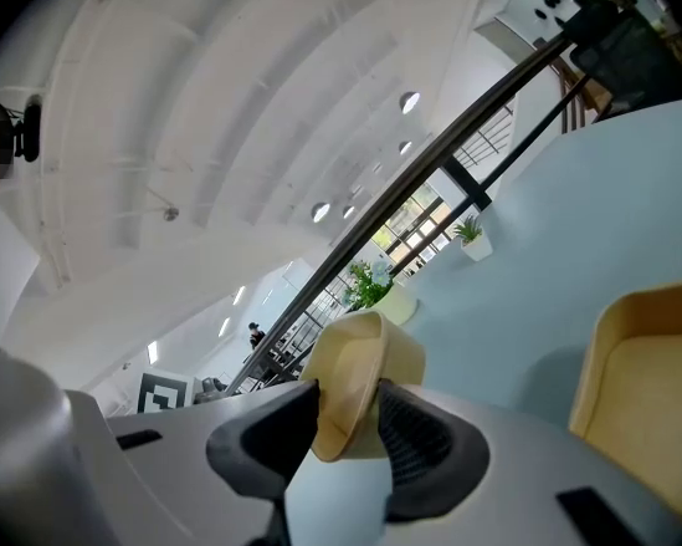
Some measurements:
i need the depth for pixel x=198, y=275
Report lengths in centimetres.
289.6 centimetres.
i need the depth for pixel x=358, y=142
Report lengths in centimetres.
470.8 centimetres.
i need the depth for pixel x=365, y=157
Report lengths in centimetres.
528.1 centimetres.
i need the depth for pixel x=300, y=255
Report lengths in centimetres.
550.0 centimetres.
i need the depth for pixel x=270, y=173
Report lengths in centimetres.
371.0 centimetres.
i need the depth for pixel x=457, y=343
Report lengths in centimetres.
22.4 centimetres.
